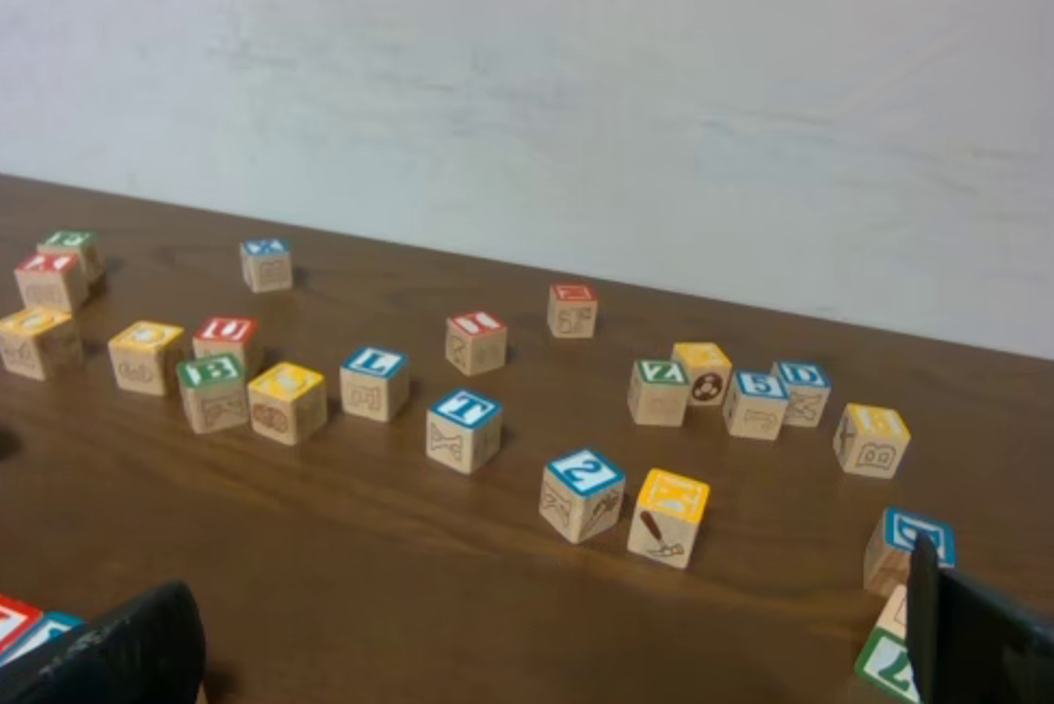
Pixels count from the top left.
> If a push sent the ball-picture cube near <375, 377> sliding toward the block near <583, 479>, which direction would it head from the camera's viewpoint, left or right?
right
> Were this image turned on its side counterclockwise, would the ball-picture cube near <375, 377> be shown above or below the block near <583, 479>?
below
